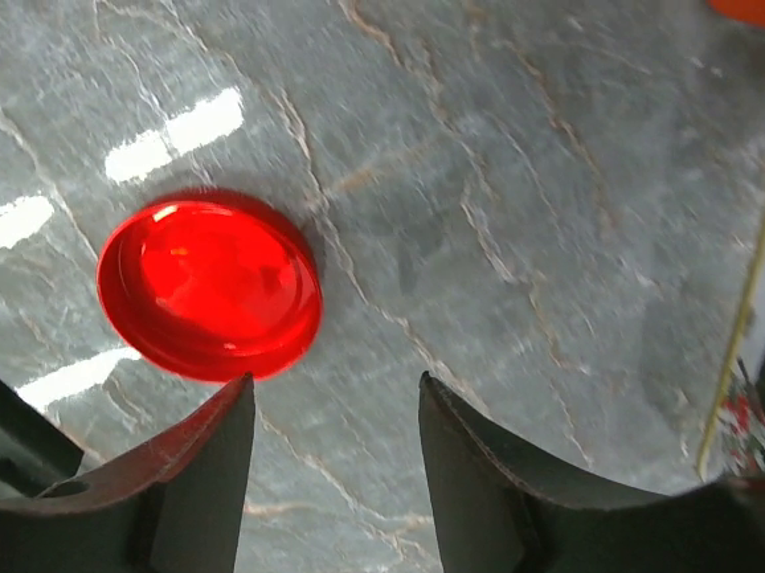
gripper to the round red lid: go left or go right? left
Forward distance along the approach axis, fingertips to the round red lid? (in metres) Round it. 0.03
